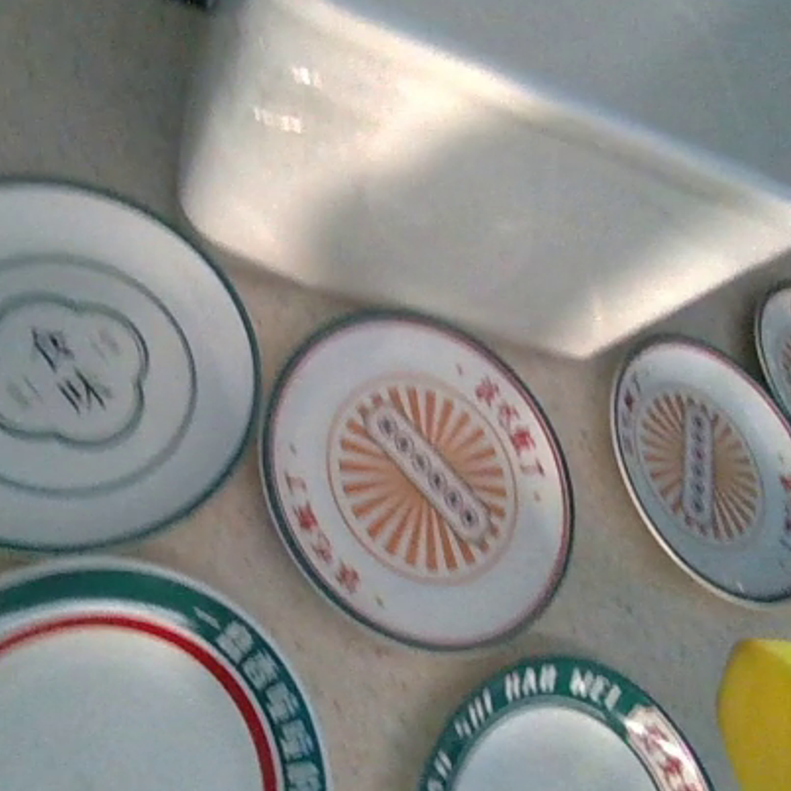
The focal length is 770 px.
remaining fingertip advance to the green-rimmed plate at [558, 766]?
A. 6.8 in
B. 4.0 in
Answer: A
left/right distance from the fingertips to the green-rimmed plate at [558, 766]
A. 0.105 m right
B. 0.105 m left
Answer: A
